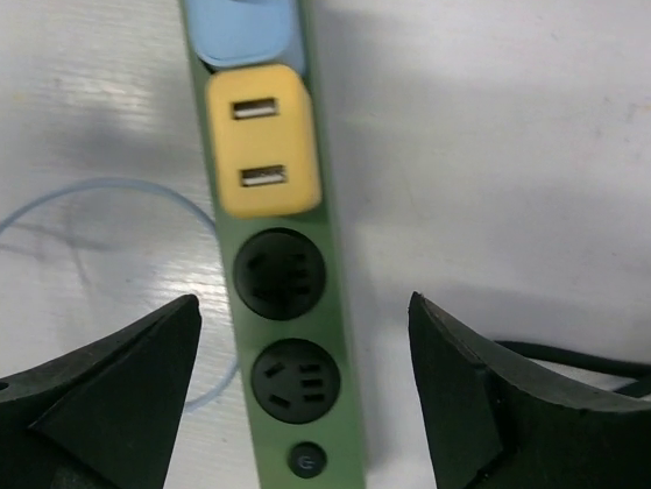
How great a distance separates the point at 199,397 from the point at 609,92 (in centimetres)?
22.5

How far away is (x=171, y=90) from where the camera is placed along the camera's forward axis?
0.199 m

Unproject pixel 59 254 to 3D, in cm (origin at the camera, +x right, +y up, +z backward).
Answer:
(-12.8, -0.5, -21.6)

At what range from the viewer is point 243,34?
12.1cm

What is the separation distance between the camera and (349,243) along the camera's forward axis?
0.664 feet

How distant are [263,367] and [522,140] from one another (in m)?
0.140

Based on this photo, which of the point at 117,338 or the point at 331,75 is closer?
the point at 117,338

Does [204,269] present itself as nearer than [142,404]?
No

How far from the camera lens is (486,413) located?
7.8cm

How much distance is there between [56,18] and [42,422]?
0.198 meters

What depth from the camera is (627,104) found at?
183mm

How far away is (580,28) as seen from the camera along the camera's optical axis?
180 millimetres

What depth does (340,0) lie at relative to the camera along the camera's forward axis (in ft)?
0.614

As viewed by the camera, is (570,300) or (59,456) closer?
(59,456)

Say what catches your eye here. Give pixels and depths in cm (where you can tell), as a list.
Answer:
- yellow adapter [264,142]: 12.1 cm
- black cord [565,355]

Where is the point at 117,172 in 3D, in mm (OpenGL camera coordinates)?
(-96, 33, -207)

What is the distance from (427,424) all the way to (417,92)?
0.131m

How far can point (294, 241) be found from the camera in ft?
0.566
